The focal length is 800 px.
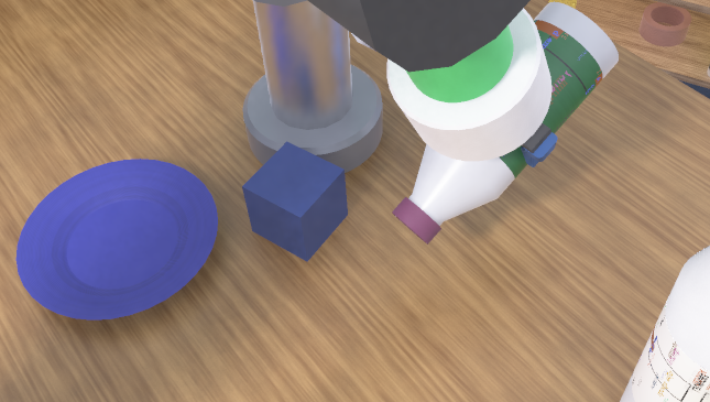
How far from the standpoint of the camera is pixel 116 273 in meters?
0.557

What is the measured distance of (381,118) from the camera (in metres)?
0.616

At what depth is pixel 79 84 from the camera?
69.2 centimetres

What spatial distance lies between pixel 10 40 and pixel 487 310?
19.99 inches

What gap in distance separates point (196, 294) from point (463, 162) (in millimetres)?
209

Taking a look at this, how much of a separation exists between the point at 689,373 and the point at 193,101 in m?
0.445

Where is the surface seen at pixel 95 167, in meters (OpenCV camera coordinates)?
(-0.199, -0.025, 0.607)

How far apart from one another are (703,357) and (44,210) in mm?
448

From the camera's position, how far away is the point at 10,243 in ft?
1.913

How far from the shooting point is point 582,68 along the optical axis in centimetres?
47.3

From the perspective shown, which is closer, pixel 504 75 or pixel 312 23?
pixel 504 75

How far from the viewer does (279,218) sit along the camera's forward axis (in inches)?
21.33

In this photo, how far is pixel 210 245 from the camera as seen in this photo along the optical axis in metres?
0.555

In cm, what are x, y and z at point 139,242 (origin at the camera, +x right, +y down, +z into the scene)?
(-15.5, 3.0, 57.4)

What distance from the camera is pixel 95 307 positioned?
529 mm
